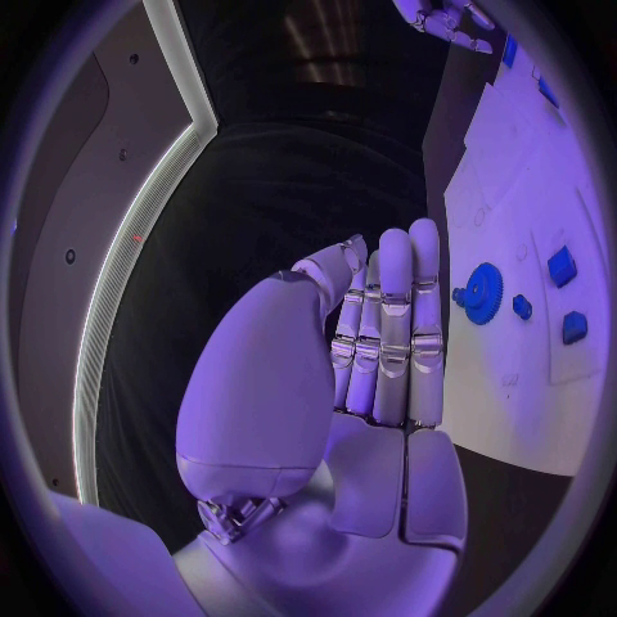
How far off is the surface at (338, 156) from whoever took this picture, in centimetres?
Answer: 79.1 centimetres
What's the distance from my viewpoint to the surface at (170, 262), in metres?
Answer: 0.793 metres
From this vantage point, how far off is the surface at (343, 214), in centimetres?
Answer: 70.9 centimetres
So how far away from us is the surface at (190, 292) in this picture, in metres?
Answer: 0.731 metres
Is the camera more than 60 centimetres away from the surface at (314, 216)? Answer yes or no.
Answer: yes
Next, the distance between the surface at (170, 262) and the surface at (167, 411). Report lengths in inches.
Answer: 25.3 inches
